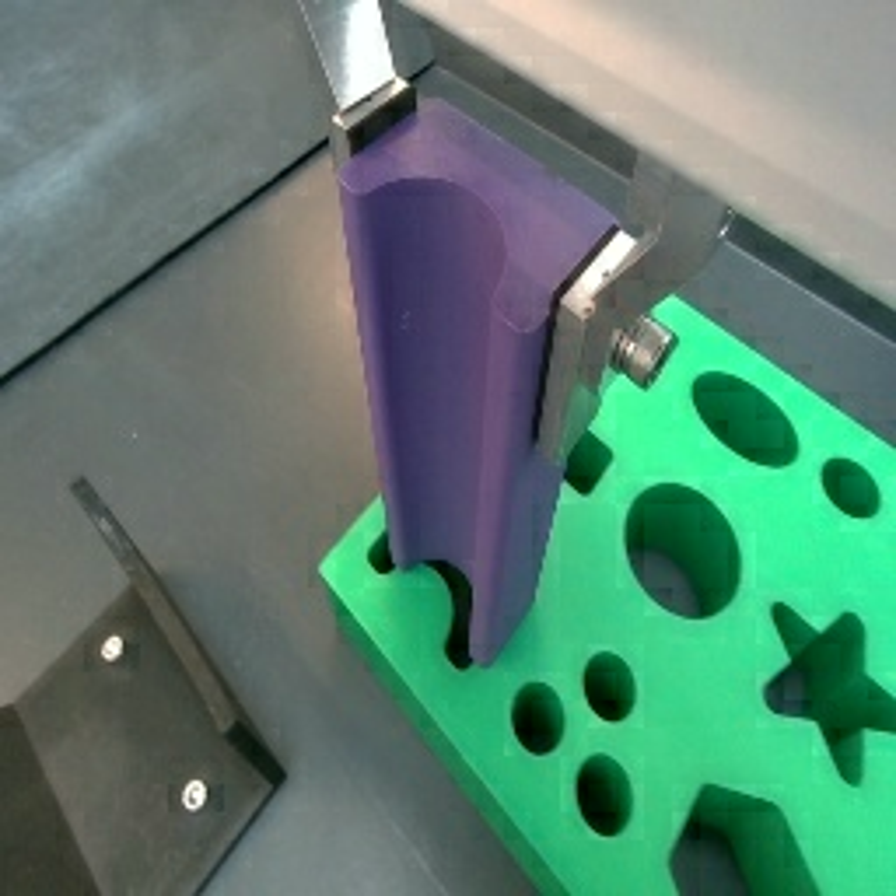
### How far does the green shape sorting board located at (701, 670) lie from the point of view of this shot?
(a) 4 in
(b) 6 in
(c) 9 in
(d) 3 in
(c) 9 in

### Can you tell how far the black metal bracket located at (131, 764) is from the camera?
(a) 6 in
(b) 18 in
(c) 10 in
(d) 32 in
(c) 10 in

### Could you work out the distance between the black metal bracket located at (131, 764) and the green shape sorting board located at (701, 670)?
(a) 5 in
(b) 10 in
(b) 10 in

